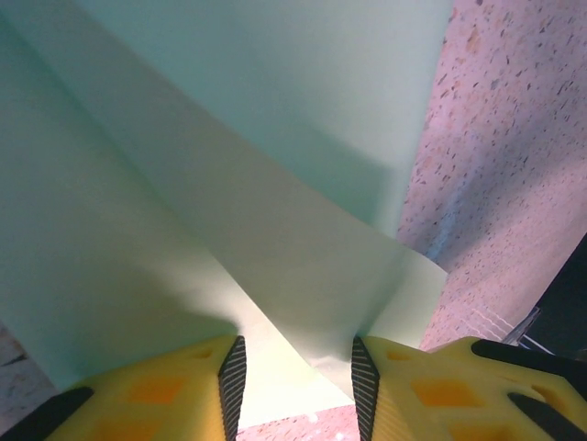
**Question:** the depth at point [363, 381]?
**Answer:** 80 millimetres

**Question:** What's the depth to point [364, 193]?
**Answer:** 95 millimetres

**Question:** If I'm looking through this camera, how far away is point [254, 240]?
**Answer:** 76 millimetres

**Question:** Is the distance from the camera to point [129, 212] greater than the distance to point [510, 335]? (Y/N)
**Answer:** N

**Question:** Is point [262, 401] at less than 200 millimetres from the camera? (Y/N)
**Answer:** Y

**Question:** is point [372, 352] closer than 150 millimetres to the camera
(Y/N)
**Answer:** Y

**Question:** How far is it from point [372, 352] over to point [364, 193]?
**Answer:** 40 millimetres

